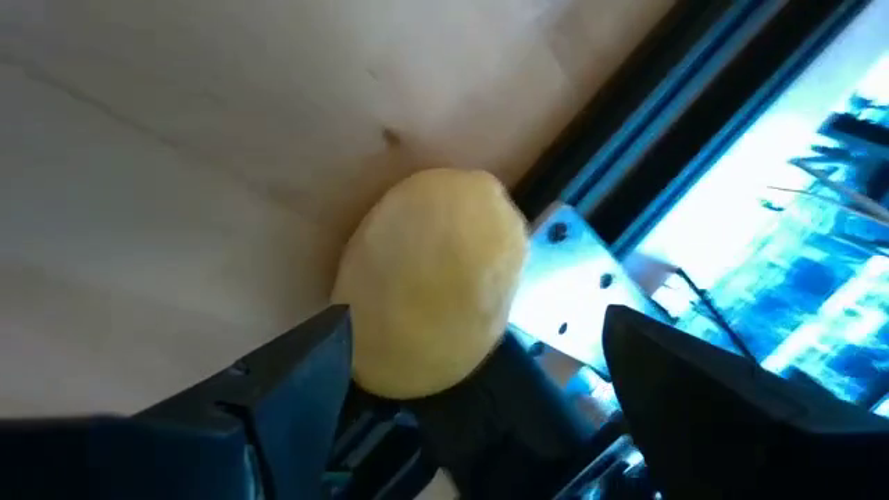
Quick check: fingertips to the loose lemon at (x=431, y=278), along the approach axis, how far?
0.8 inches.
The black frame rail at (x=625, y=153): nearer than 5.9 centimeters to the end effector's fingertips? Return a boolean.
False
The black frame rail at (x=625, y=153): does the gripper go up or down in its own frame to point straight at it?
Up.
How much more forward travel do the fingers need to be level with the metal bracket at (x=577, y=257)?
2.8 inches.
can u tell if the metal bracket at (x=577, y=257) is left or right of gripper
Right.
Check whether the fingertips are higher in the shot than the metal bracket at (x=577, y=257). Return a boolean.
False.
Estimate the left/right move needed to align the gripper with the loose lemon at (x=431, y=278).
0.5 inches left.
